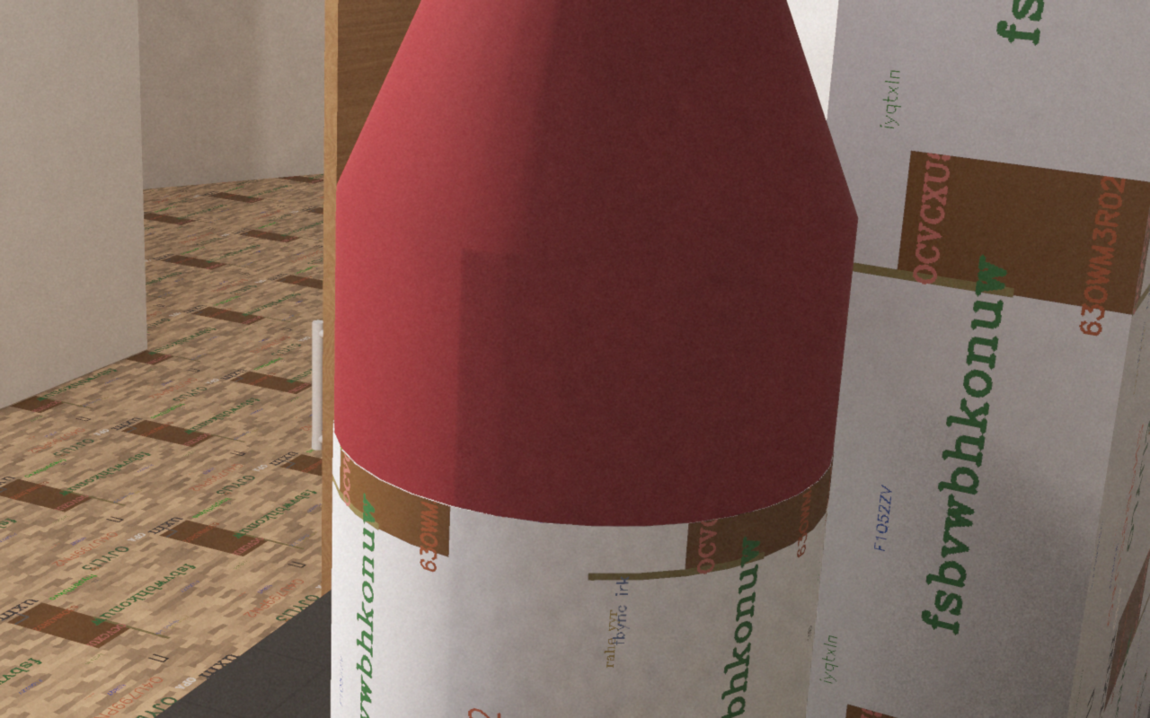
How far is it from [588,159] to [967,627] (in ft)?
0.404

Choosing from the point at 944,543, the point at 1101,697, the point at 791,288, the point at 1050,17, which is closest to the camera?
the point at 791,288

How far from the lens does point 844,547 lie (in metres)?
0.291

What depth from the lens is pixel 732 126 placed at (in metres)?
0.213

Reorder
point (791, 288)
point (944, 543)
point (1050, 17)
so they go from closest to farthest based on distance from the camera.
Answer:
point (791, 288)
point (1050, 17)
point (944, 543)

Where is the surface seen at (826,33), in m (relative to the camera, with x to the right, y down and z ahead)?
(0.093, -0.121, 0.614)

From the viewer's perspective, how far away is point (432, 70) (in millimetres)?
219

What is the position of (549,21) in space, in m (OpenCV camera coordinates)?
(-0.003, -0.043, 0.211)

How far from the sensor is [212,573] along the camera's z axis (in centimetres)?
193.2

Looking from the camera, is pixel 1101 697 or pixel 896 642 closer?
pixel 896 642

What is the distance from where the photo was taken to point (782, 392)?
0.731 feet

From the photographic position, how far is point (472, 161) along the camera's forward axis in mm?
212

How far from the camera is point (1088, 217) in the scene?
0.258 meters

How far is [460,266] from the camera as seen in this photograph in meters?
0.212

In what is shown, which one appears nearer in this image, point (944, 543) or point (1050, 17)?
point (1050, 17)

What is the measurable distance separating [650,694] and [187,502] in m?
1.970

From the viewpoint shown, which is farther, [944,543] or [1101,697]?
[1101,697]

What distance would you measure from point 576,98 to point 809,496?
6.8cm

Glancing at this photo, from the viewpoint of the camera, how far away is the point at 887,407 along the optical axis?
281 millimetres

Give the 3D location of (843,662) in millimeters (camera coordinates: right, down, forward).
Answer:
(48, 54, 297)

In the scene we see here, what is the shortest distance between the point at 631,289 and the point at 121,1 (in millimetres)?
2451

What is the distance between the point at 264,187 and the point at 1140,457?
3742mm

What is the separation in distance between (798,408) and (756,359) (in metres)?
0.013
